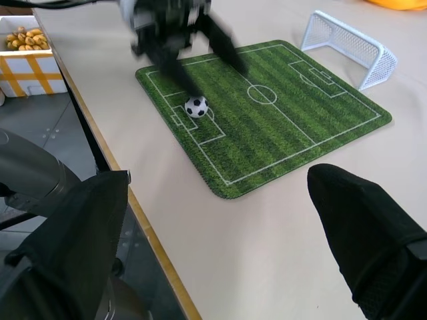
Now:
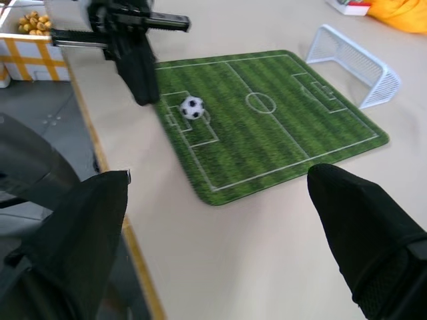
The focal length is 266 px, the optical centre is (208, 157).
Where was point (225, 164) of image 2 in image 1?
[235, 158]
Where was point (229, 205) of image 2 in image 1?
[244, 197]
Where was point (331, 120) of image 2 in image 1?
[333, 104]
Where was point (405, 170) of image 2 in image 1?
[411, 146]
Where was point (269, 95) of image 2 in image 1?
[269, 86]
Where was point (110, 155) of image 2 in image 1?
[121, 160]
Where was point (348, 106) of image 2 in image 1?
[348, 89]
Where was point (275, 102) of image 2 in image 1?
[275, 92]
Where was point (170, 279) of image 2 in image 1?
[196, 274]
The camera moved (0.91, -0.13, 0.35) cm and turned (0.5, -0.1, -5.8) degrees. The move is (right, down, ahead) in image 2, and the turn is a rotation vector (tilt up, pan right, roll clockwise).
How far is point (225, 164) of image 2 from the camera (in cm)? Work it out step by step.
In image 1: (235, 158)
Lens distortion: small
Corrected for the turn = (235, 158) rotated by (-0.5, 0.1, 5.8) degrees = (235, 163)
Shift in x = 235 − 225 = 10 px
Pixels from centre = 235 − 208 = 27 px
Depth = (focal length × move right − pixels from centre × move ahead) / shift = (266 × 0.91 − 27 × 0.35) / 10 = (242.06 − 9.45) / 10 = 232.61 / 10 = 23.3 cm
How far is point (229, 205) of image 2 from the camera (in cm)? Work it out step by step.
In image 1: (244, 197)
Lens distortion: small
Corrected for the turn = (244, 197) rotated by (-0.5, 0.1, 5.8) degrees = (240, 203)
Shift in x = 240 − 229 = 11 px
Pixels from centre = 240 − 208 = 32 px
Depth = (focal length × move right − pixels from centre × move ahead) / shift = (266 × 0.91 − 32 × 0.35) / 11 = (242.06 − 11.2) / 11 = 230.86 / 11 = 21.0 cm
